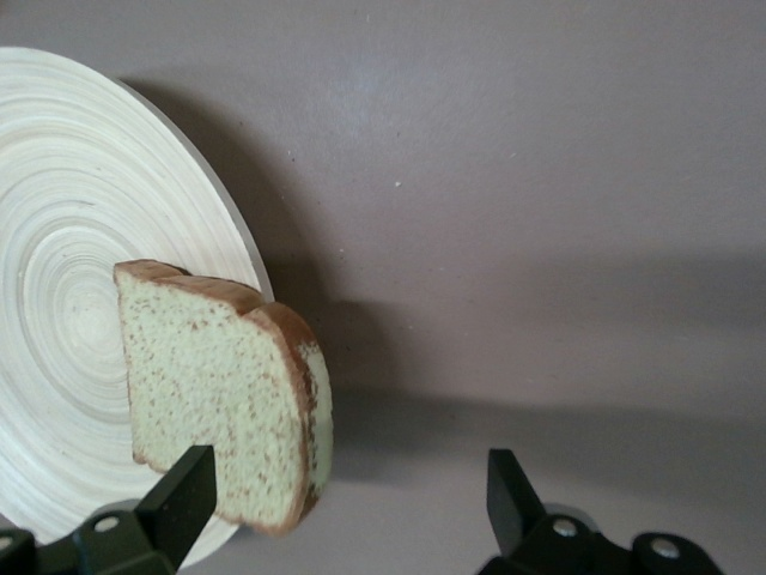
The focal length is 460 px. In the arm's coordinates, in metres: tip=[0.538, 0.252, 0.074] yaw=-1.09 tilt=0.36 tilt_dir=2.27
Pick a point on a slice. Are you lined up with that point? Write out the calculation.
Slice: pixel (228, 393)
Spot straight below the gripper: (415, 379)
Gap right in the picture: about -0.069 m
Gap up in the picture: about 0.007 m (measured in the arm's xy plane; from this camera angle, the point appears below the landing spot)
Picture right, in the arm's axes = (cos(yaw), sin(yaw)) = (cos(-1.09), sin(-1.09)) = (0.462, -0.887)
Picture up, in the arm's axes = (-sin(yaw), cos(yaw)) = (0.887, 0.462)
Move = gap right * picture right + gap up * picture up = -0.069 * (0.462, -0.887) + 0.007 * (0.887, 0.462) = (-0.026, 0.064) m
Target = tip + move = (0.538, 0.252) + (-0.026, 0.064) = (0.512, 0.316) m
Distance to move = sqrt((-0.026)^2 + 0.064^2) = 0.069 m
Lined up (within 0.02 m)? 0.069 >= 0.02, so no
